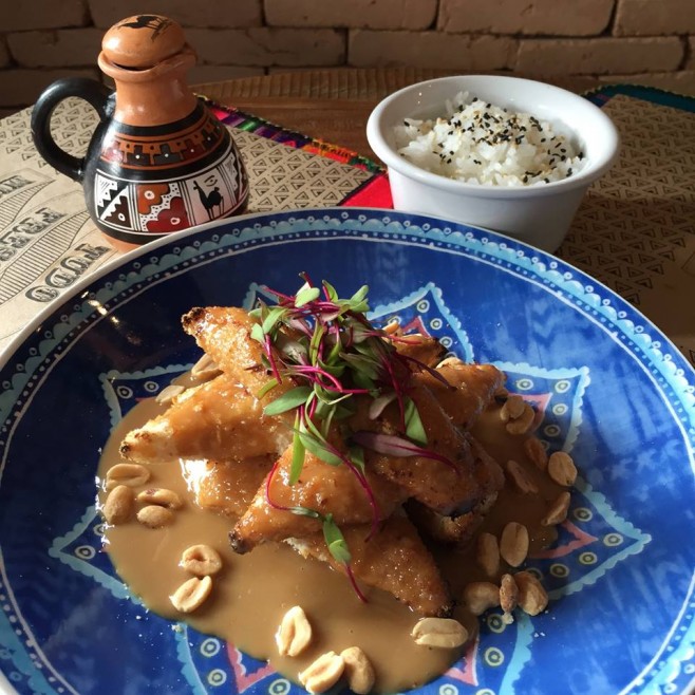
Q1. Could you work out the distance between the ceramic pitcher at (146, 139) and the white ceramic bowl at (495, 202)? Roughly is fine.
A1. about 15 centimetres

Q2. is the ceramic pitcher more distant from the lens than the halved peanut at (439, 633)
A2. yes

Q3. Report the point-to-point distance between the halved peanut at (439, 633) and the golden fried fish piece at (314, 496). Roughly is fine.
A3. about 6 centimetres

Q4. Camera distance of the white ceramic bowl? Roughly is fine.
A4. about 44 centimetres

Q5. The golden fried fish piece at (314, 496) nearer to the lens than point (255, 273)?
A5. yes

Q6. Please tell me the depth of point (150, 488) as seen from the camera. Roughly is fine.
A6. about 39 centimetres

